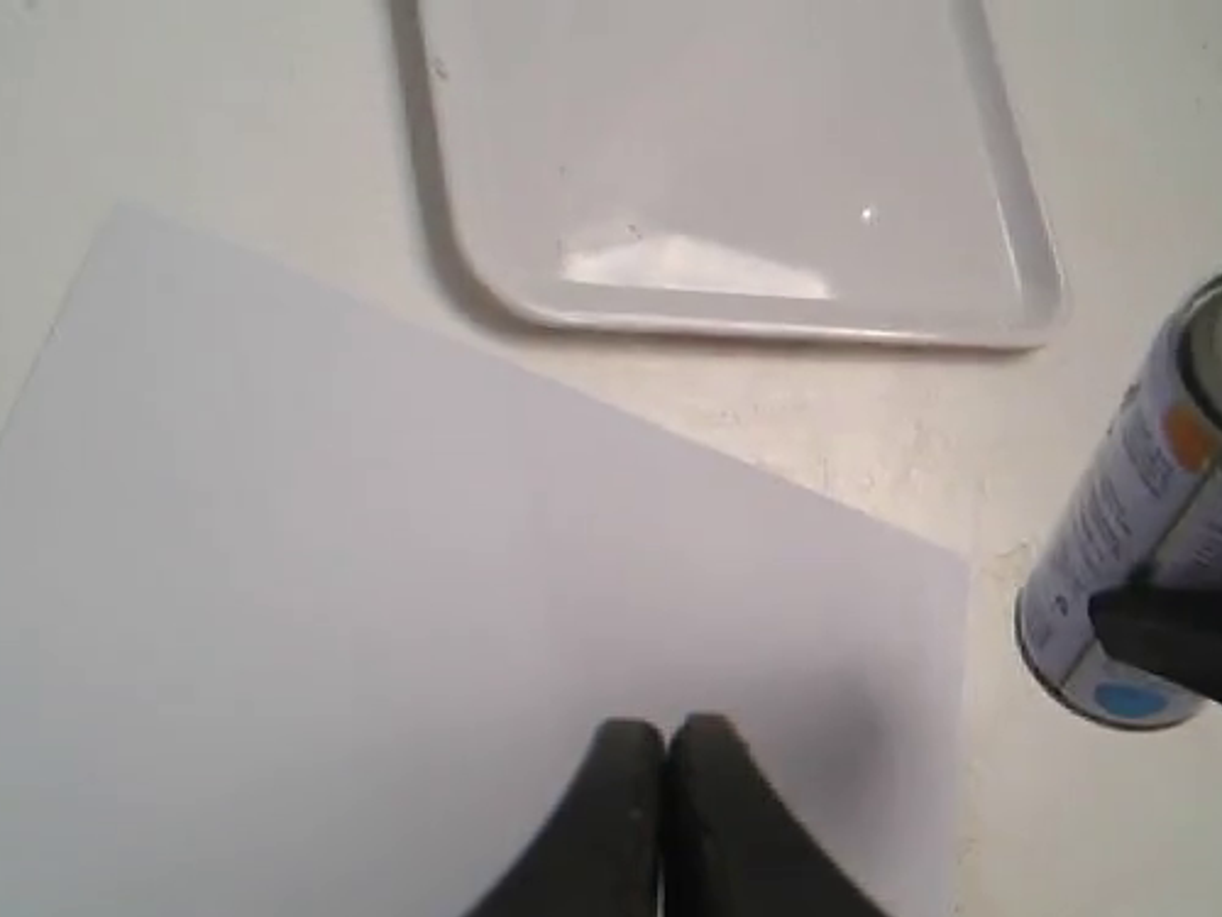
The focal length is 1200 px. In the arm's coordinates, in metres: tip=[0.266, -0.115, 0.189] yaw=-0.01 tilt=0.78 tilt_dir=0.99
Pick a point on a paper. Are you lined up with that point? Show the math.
Paper: pixel (421, 637)
Going straight down, the gripper lands at: (258, 867)
Error right in the image: about 0.038 m
Error up in the image: about 0.061 m
Image right, in the arm's axes = (cos(yaw), sin(yaw)) = (cos(-0.01), sin(-0.01)) = (1.000, -0.010)
Image up, in the arm's axes = (-sin(yaw), cos(yaw)) = (0.010, 1.000)
Move = error right * image right + error up * image up = 0.038 * (1.000, -0.010) + 0.061 * (0.010, 1.000) = (0.039, 0.061) m
Goal = tip + move = (0.266, -0.115) + (0.039, 0.061) = (0.305, -0.054) m
Distance to move = sqrt(0.039^2 + 0.061^2) = 0.072 m
Lined up (within 0.02 m)? 0.072 >= 0.02, so no
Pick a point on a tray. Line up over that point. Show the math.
Tray: pixel (727, 282)
Going straight down, the gripper lands at: (258, 867)
Error right in the image: about 0.144 m
Error up in the image: about 0.200 m
Image right, in the arm's axes = (cos(yaw), sin(yaw)) = (cos(-0.01), sin(-0.01)) = (1.000, -0.010)
Image up, in the arm's axes = (-sin(yaw), cos(yaw)) = (0.010, 1.000)
Move = error right * image right + error up * image up = 0.144 * (1.000, -0.010) + 0.200 * (0.010, 1.000) = (0.146, 0.199) m
Goal = tip + move = (0.266, -0.115) + (0.146, 0.199) = (0.412, 0.084) m
Distance to move = sqrt(0.146^2 + 0.199^2) = 0.247 m
Lined up before the move (within 0.02 m)? 0.247 >= 0.02, so no
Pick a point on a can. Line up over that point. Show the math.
Can: pixel (1203, 514)
Going straight down, the gripper lands at: (258, 867)
Error right in the image: about 0.149 m
Error up in the image: about 0.069 m
Image right, in the arm's axes = (cos(yaw), sin(yaw)) = (cos(-0.01), sin(-0.01)) = (1.000, -0.010)
Image up, in the arm's axes = (-sin(yaw), cos(yaw)) = (0.010, 1.000)
Move = error right * image right + error up * image up = 0.149 * (1.000, -0.010) + 0.069 * (0.010, 1.000) = (0.150, 0.068) m
Goal = tip + move = (0.266, -0.115) + (0.150, 0.068) = (0.416, -0.047) m
Distance to move = sqrt(0.150^2 + 0.068^2) = 0.165 m
Lined up before the move (within 0.02 m)? 0.165 >= 0.02, so no
